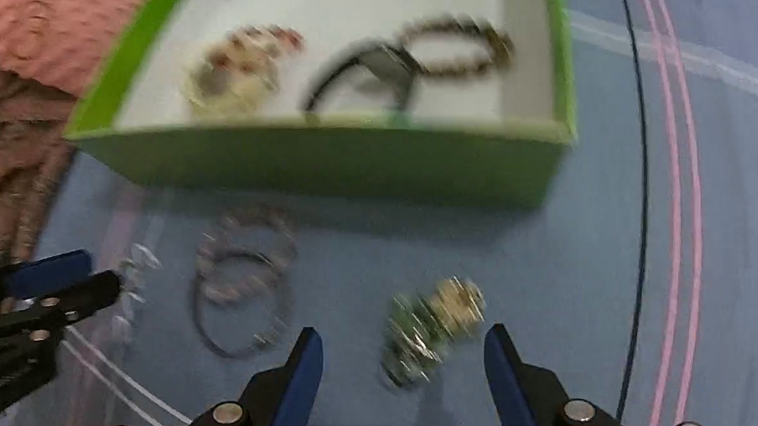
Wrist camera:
Operator: Distance of the brooch from the lens?
Robot: 17.4 cm.
Operator: Determine the physical width of the brooch.
Robot: 3.6 cm.
Operator: Can u tell how long the brooch is
Robot: 5.8 cm.
